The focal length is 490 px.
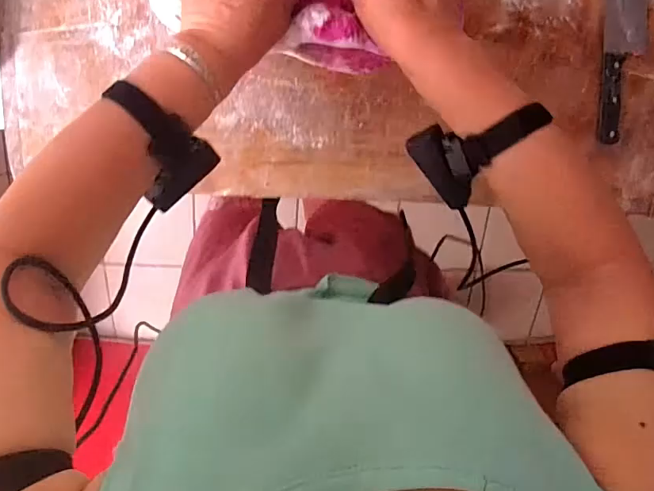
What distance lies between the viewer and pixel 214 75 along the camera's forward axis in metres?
0.349

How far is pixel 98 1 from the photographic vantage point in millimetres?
410

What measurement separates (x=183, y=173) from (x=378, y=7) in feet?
0.693

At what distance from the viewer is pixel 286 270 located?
0.479 meters

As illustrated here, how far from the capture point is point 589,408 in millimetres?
257

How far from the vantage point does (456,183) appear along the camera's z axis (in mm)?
396

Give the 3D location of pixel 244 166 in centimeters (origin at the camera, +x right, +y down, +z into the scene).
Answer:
(-8.7, -8.3, 50.5)

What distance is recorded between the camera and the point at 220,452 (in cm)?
20.3

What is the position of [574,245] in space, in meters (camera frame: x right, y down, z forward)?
(0.180, 0.000, 0.322)

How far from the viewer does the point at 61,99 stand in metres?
0.449

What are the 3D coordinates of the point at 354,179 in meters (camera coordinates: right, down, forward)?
(0.031, -0.072, 0.529)

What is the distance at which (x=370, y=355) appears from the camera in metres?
0.267

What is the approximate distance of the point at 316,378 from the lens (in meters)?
0.244

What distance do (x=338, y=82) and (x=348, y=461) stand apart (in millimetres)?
381
